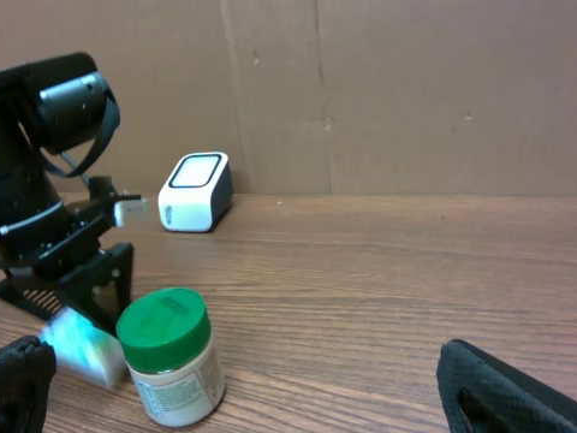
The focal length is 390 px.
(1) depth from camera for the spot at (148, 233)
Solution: That's 0.599 m.
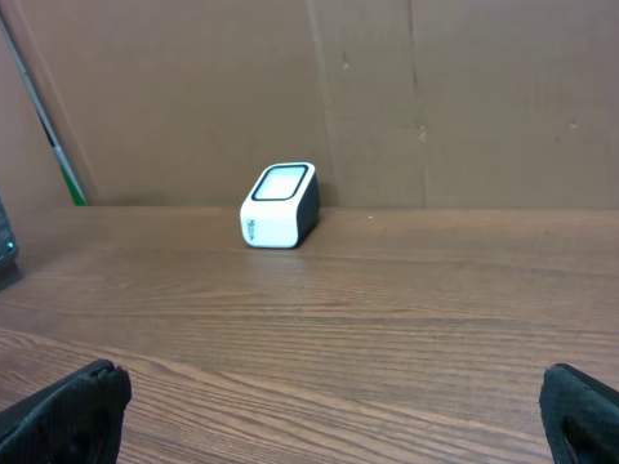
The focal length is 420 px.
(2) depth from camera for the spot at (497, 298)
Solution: That's 0.403 m.
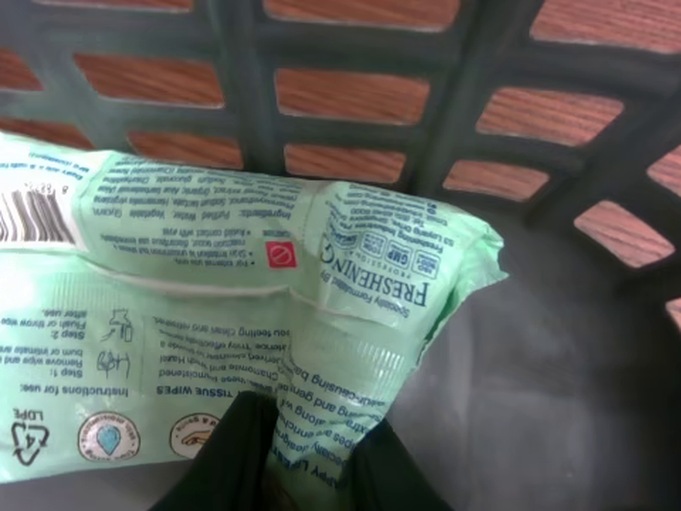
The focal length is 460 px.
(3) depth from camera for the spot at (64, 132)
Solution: That's 0.099 m.
